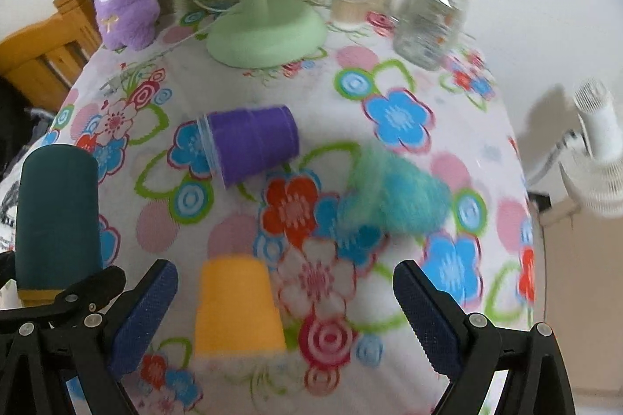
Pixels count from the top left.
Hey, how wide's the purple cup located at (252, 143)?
5.7 cm
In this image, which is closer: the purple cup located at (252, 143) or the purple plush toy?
The purple cup
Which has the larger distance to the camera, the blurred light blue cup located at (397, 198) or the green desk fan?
The green desk fan
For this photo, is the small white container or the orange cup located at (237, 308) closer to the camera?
The orange cup
